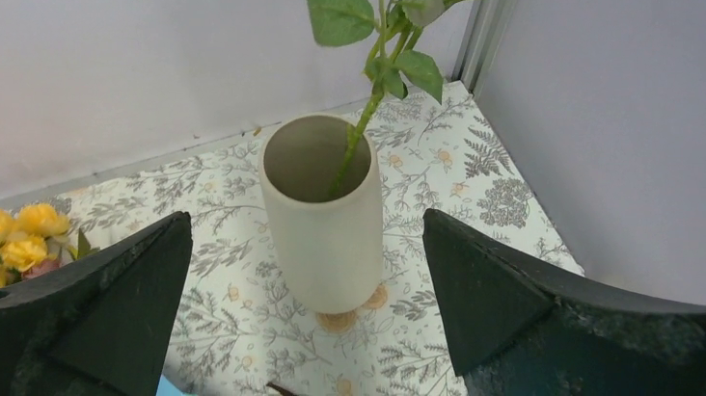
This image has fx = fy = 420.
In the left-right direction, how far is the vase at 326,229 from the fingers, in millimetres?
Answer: 11 millimetres right
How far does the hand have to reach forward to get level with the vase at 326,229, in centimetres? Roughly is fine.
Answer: approximately 5 centimetres
